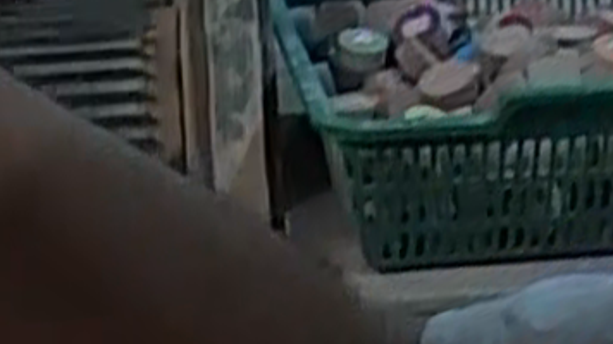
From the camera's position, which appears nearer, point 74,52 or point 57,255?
point 57,255

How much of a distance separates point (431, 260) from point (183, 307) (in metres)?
0.331

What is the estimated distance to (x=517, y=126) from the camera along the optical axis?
588mm

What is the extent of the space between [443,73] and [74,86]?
0.203 m

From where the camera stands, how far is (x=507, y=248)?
0.618 meters

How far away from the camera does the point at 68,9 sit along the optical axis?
803mm

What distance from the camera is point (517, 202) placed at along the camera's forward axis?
608 mm

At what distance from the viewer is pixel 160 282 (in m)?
0.296

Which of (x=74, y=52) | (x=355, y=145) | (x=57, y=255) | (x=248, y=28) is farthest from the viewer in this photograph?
(x=74, y=52)

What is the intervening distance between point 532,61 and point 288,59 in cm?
12.1

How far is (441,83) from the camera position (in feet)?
2.284

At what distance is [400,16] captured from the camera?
2.484 ft

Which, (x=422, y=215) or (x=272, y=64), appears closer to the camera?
(x=422, y=215)

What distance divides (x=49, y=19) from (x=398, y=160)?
0.949 ft

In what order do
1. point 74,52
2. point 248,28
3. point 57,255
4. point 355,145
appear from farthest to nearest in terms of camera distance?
point 74,52
point 248,28
point 355,145
point 57,255

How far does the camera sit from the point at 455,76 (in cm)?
70.2

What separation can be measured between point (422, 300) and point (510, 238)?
4.8 centimetres

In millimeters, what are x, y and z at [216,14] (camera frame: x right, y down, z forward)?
(-45, -79, 687)

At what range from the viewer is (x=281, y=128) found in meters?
0.694

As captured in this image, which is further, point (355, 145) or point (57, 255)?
point (355, 145)

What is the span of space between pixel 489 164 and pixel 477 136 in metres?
0.016

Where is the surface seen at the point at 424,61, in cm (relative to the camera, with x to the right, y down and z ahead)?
(6.1, -5.8, 71.5)

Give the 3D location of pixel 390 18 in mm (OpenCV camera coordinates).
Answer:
(46, -85, 759)
